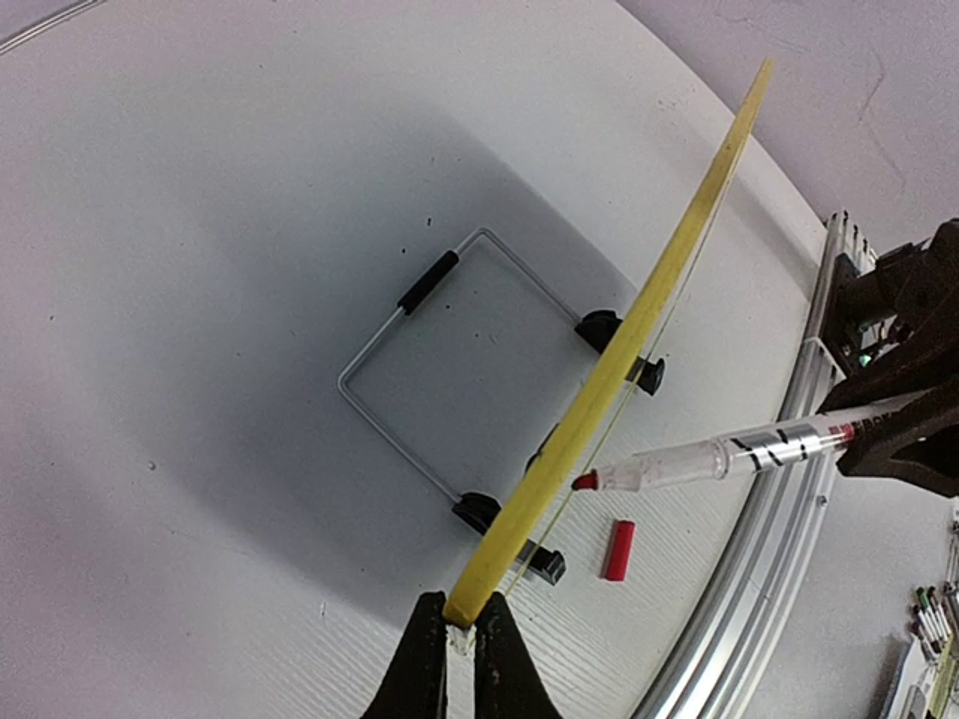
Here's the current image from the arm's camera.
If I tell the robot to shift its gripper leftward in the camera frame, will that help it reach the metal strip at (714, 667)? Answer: No.
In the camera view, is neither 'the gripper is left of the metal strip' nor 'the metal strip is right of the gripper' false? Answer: Yes.
